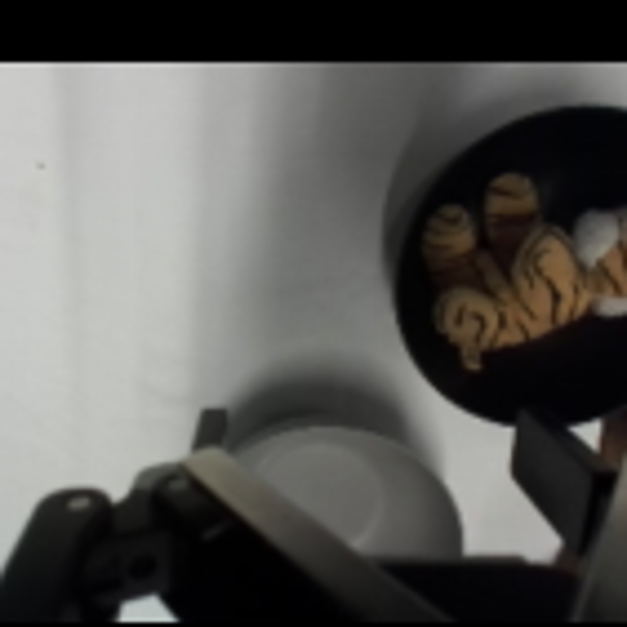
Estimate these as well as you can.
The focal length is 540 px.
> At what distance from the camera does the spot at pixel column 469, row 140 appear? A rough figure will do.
Looks like 342 mm.
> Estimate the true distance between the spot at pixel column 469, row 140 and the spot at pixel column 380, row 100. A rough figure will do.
Best guess: 59 mm.
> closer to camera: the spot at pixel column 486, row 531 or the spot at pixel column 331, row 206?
The spot at pixel column 331, row 206 is nearer the lens.
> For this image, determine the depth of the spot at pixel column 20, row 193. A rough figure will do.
333 mm from the camera.
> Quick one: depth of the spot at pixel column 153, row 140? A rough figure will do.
Maybe 331 mm.
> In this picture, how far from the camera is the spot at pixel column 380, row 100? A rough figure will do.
It's about 333 mm away.
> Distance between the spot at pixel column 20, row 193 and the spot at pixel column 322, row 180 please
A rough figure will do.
Around 192 mm.
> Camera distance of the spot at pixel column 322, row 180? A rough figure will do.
Roughly 342 mm.
